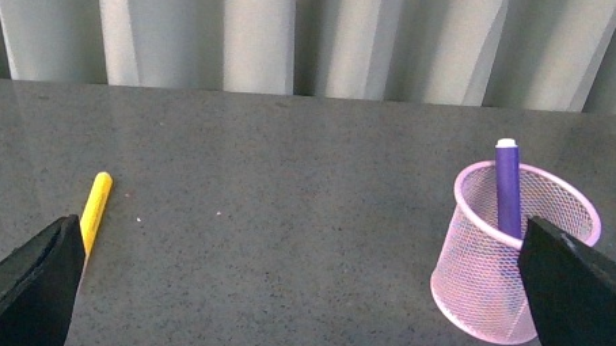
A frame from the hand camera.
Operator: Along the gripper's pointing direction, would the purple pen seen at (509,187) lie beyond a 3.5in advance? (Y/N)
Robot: Y
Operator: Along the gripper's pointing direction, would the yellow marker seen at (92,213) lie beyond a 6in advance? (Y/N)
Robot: Y
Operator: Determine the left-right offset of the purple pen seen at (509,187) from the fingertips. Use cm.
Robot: 17.0cm right
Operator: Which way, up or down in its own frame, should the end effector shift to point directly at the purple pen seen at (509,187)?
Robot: down
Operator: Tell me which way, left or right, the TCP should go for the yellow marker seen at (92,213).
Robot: left
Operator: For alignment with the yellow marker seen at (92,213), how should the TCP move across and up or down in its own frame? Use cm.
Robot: 13.6cm left, 22.0cm down
